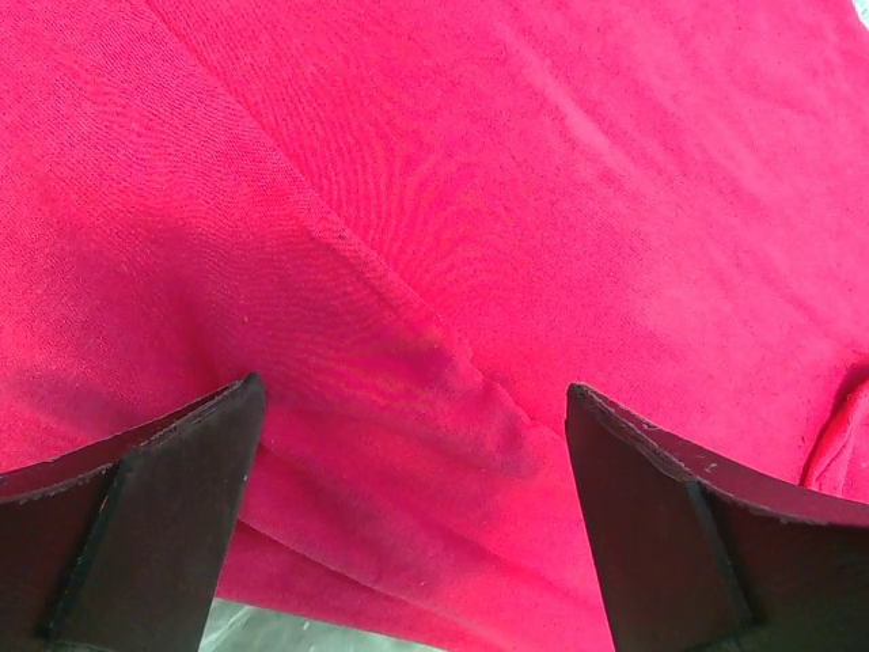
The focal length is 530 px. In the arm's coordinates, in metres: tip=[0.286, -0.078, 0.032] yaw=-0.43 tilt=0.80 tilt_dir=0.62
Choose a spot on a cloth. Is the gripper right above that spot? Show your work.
Cloth: at (427, 213)
Going straight down, the gripper lands at: (390, 377)
Offset right in the image ≈ 0.017 m
Offset up in the image ≈ 0.050 m
Image right, in the arm's axes = (cos(yaw), sin(yaw)) = (cos(-0.43), sin(-0.43)) = (0.909, -0.417)
Image up, in the arm's axes = (-sin(yaw), cos(yaw)) = (0.417, 0.909)
Move = offset right * image right + offset up * image up = 0.017 * (0.909, -0.417) + 0.050 * (0.417, 0.909) = (0.036, 0.038) m
Goal = tip + move = (0.286, -0.078) + (0.036, 0.038) = (0.322, -0.040) m
Length of the move = sqrt(0.036^2 + 0.038^2) = 0.052 m
Lined up (within 0.02 m)? 0.052 >= 0.02, so no
